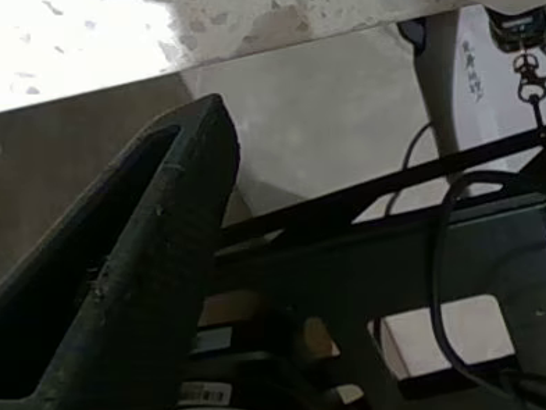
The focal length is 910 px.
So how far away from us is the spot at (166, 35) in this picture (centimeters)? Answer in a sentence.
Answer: The depth is 20.5 cm.
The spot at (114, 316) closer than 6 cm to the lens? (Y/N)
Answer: N
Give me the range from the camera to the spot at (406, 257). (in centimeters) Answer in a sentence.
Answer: It's about 35.4 cm away.
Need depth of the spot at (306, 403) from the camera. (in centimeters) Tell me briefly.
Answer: Estimated at 38.5 cm.
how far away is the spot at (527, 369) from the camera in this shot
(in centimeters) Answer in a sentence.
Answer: I'd say 38.6 cm.
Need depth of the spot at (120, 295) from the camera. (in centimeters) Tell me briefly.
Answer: Estimated at 9.5 cm.
